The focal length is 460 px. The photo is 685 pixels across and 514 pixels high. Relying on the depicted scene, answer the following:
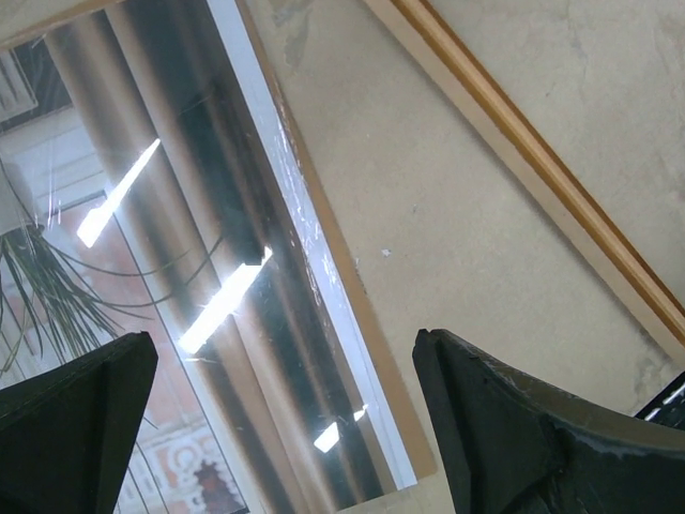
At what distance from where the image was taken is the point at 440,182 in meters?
0.326

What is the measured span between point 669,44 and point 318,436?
0.367 meters

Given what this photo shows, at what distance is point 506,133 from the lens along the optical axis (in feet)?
1.063

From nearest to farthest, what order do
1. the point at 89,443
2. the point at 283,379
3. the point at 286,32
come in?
the point at 89,443 < the point at 286,32 < the point at 283,379

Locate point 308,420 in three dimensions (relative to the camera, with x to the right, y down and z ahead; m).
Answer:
(-0.026, 0.122, 0.342)

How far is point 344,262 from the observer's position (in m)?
0.328

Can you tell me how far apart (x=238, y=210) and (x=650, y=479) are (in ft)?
0.942

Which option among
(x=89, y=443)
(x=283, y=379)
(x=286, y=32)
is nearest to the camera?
(x=89, y=443)

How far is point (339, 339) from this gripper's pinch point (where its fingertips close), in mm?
192

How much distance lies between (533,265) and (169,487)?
12.60 inches

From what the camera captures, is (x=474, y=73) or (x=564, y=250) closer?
(x=474, y=73)

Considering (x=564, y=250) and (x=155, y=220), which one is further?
(x=564, y=250)

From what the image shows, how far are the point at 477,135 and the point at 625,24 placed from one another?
12.1 centimetres

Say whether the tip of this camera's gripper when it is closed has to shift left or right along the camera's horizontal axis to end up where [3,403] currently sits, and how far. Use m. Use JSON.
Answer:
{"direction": "left", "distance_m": 0.045}

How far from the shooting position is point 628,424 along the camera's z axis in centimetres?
7.7

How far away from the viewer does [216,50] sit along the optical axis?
298 millimetres

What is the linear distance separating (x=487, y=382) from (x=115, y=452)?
0.307ft

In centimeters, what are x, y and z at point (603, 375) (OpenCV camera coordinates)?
(19.7, 9.0, 35.9)

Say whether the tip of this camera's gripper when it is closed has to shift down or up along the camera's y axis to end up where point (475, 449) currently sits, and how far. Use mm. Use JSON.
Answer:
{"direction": "down", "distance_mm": 19}

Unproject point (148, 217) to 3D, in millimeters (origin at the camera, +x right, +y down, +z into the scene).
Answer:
(-134, -27, 309)

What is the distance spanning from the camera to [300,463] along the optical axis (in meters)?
0.347

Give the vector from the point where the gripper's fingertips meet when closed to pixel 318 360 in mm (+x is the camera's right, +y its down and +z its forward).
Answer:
(0, 49, 189)

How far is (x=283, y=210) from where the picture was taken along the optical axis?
1.041 feet

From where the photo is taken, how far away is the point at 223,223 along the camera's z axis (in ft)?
1.033

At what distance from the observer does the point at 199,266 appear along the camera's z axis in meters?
0.317

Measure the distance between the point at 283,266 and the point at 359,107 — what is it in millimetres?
120

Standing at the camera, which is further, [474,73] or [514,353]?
[514,353]
